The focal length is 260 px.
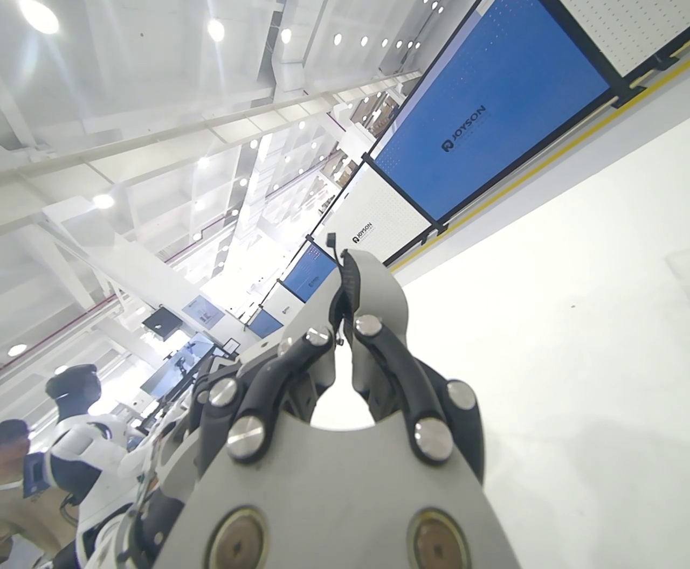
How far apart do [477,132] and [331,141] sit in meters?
7.931

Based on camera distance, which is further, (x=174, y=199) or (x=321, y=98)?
(x=321, y=98)

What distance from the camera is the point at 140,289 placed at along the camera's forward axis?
5.123m

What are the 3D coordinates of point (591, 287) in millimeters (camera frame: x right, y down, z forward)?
(228, 15, 230)

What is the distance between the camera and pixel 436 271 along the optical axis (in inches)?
20.28

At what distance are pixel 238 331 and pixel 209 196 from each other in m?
4.755

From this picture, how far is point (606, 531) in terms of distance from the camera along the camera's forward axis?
0.129 metres

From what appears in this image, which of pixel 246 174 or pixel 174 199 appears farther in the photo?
pixel 246 174

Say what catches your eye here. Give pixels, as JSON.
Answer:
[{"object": "zip tie", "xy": [333, 244]}]

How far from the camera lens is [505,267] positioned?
13.61 inches

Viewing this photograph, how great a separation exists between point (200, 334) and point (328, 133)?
25.022 feet

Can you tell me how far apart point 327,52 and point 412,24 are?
3703 millimetres

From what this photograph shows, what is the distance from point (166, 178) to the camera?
238.23 inches

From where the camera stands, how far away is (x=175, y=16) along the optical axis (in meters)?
4.442

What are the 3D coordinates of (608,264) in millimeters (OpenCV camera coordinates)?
(245, -7, 230)

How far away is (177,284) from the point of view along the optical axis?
542.1 cm

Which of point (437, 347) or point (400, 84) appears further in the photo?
point (400, 84)

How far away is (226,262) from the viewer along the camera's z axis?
26.567 feet
